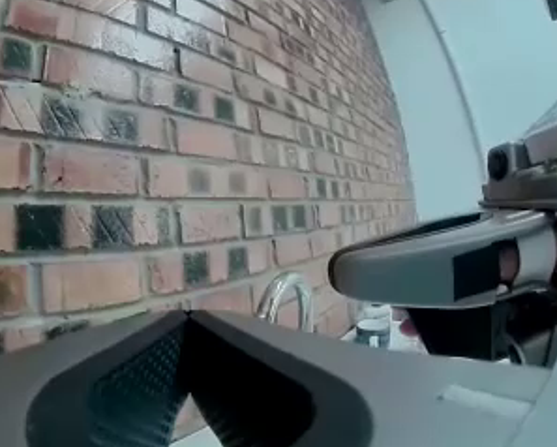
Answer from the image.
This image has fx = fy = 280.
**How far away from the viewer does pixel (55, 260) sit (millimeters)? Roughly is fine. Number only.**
218

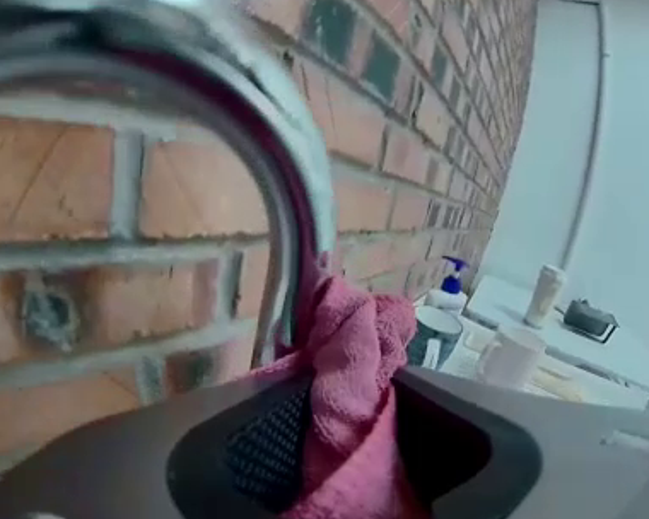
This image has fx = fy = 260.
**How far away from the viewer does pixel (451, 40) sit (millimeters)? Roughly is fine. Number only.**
240

